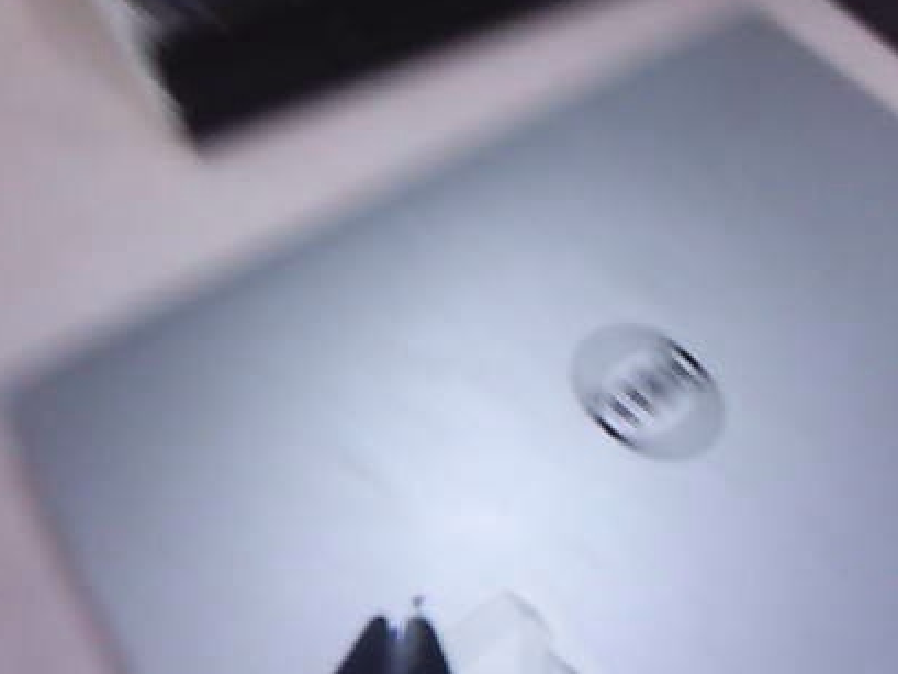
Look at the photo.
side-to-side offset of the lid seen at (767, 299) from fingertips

3.7 in to the right

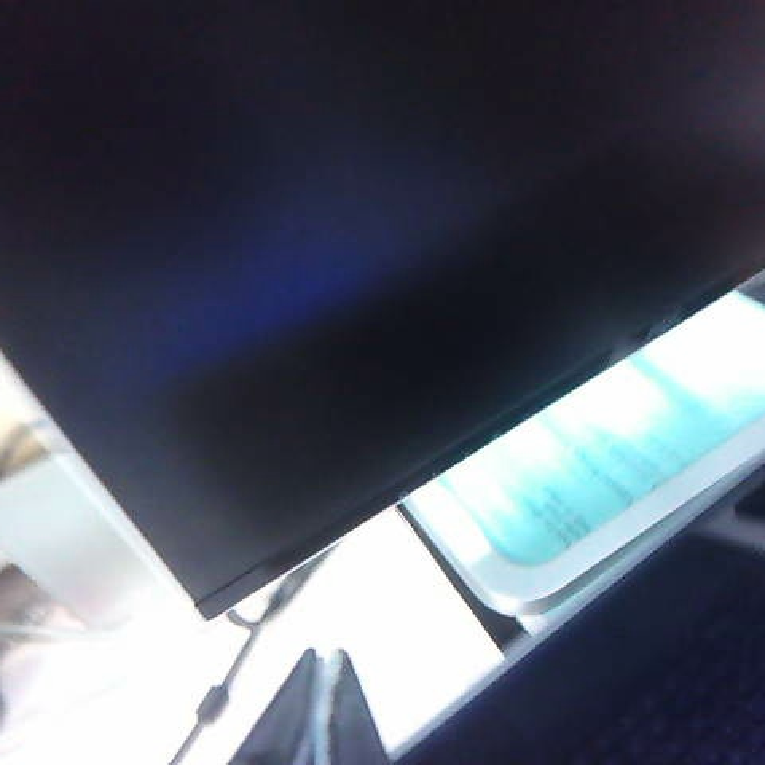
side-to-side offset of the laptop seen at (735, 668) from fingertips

7.7 in to the right

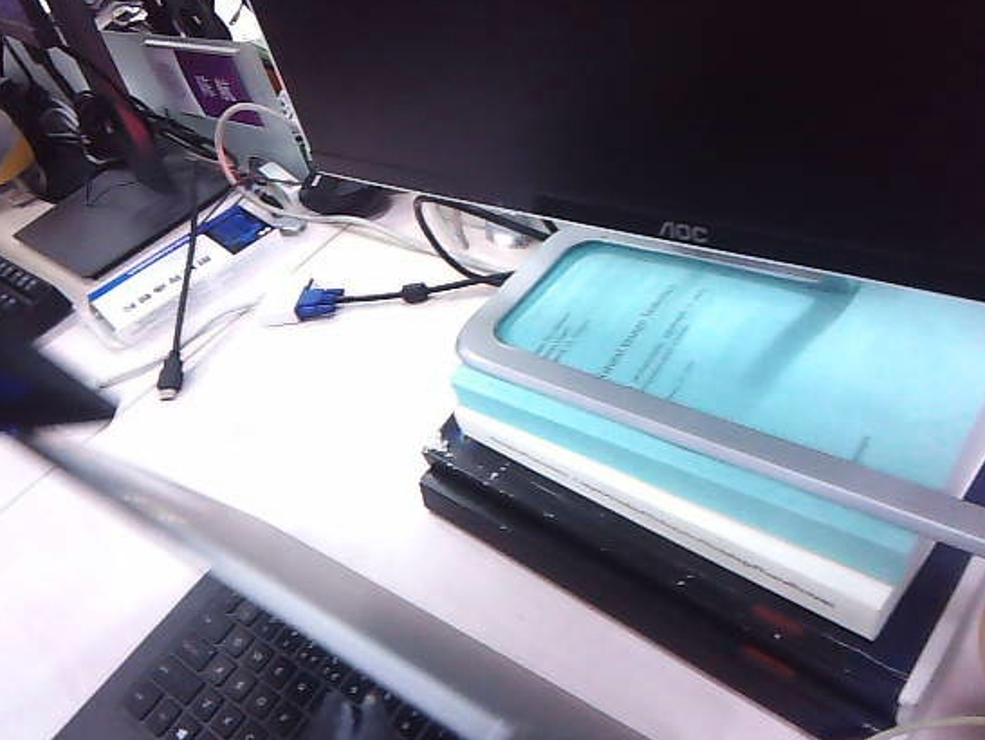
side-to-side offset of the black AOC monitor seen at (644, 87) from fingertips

3.4 in to the right

